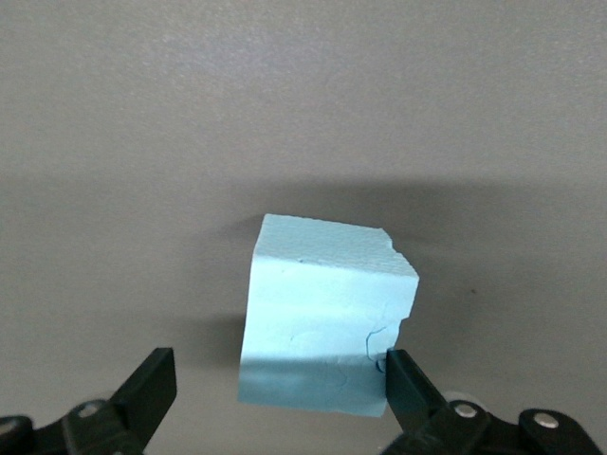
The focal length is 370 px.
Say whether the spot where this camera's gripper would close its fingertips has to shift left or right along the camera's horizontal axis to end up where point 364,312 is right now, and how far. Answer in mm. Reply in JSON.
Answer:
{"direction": "right", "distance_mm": 31}

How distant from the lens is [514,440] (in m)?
0.094

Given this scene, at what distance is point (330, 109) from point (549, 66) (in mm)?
93

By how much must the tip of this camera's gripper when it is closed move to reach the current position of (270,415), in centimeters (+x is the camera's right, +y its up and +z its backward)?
(-0.9, -4.0, -3.8)

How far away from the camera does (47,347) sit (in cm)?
19.8

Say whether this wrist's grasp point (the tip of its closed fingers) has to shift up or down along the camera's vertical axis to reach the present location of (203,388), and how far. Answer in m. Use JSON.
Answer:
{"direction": "down", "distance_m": 0.023}

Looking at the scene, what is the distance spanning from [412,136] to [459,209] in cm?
4.1

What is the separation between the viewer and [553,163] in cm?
16.2

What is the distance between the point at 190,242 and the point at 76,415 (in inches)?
3.55

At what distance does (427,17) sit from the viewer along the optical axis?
0.150 m

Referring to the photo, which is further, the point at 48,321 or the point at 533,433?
the point at 48,321

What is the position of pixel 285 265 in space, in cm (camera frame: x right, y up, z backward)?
(-0.7, -1.2, -12.8)

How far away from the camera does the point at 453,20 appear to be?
15.0cm

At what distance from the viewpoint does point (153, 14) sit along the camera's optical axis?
0.154 meters

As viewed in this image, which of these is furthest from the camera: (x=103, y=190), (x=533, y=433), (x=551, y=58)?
(x=103, y=190)

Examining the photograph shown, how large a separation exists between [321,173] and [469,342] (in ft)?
0.374

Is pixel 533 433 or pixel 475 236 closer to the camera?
pixel 533 433

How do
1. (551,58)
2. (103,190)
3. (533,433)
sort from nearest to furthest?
(533,433)
(551,58)
(103,190)

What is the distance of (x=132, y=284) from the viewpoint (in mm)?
186

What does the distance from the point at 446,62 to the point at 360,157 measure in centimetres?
5.3

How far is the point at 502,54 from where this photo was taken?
0.499 feet

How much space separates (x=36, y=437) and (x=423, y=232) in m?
0.158

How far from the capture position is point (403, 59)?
0.506ft

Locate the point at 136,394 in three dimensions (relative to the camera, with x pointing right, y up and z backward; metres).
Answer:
(-0.055, -0.053, -0.117)

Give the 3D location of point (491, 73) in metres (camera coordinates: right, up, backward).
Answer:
(0.078, 0.067, -0.154)

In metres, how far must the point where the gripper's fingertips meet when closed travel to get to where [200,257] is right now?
0.067

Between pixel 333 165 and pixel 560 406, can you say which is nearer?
pixel 333 165
